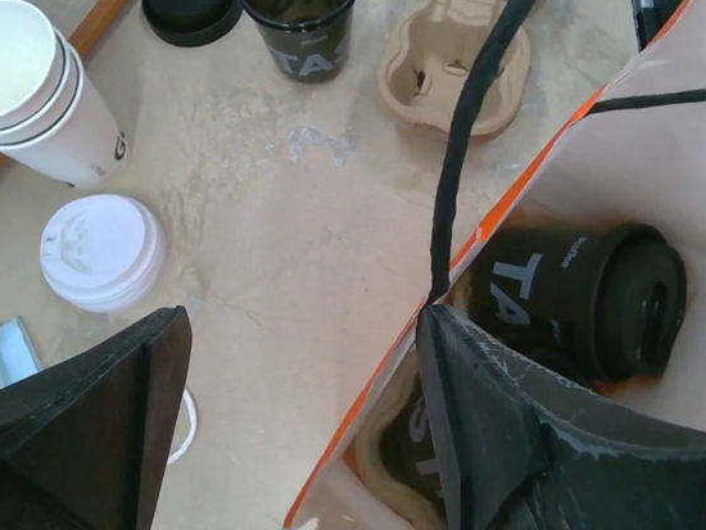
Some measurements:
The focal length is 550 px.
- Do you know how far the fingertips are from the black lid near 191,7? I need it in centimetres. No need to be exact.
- About 40 centimetres from the black lid near 191,7.
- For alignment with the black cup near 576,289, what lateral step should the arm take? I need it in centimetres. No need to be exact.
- Probably 13 centimetres right.
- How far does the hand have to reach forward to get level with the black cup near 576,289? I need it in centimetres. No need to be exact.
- Looks like 9 centimetres.
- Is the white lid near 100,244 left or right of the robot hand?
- Pretty sure it's left.
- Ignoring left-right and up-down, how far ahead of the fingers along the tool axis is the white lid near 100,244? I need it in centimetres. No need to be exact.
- Approximately 18 centimetres.
